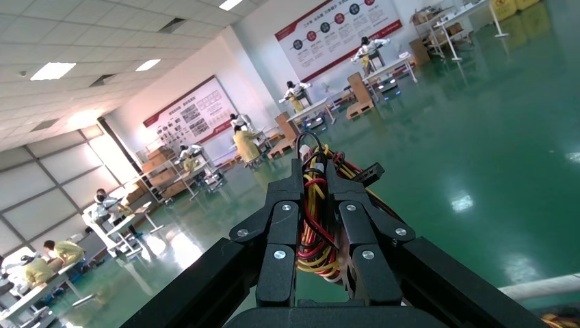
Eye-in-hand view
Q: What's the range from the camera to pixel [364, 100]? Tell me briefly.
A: Roughly 23.5 feet from the viewpoint.
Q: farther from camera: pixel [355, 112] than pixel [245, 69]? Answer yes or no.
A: No
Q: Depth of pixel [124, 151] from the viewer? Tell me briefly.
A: 29.7 feet or so.
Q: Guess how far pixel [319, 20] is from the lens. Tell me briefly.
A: Looks like 25.9 feet.
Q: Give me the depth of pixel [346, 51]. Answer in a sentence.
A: It's about 26.3 feet away.
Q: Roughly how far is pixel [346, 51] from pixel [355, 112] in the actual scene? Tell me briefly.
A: 6.5 feet or so.
